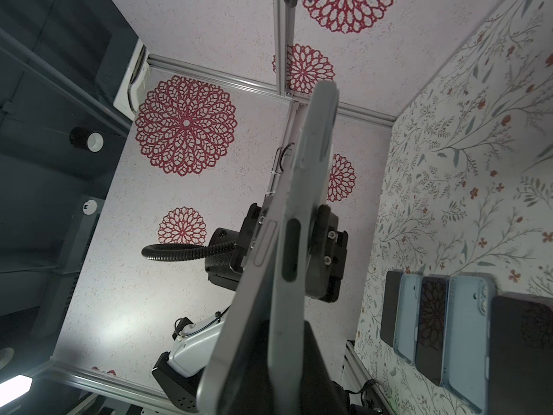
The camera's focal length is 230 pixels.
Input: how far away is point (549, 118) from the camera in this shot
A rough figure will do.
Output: Looks like 26 centimetres.
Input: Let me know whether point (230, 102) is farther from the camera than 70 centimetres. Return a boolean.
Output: True
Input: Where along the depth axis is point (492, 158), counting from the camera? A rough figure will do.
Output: Around 33 centimetres.
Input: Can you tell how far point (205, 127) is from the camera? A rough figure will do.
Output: Point (205, 127) sits about 88 centimetres away.
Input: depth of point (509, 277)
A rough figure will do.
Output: It's roughly 27 centimetres from the lens.
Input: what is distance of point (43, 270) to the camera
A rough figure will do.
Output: Approximately 230 centimetres.
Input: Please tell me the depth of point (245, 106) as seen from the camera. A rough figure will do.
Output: Close to 88 centimetres.
